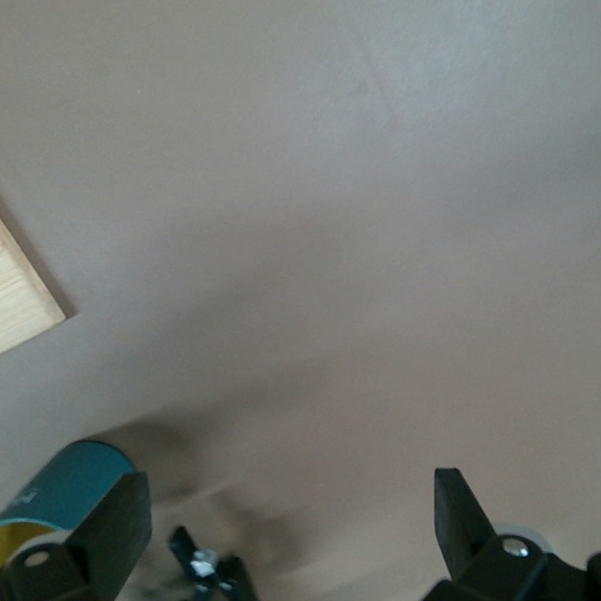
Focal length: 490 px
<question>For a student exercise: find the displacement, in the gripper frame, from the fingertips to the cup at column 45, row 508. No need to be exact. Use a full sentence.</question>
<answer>Relative to the gripper's fingertips, the cup at column 45, row 508 is positioned 176 millimetres left, 98 millimetres down and 151 millimetres forward.</answer>
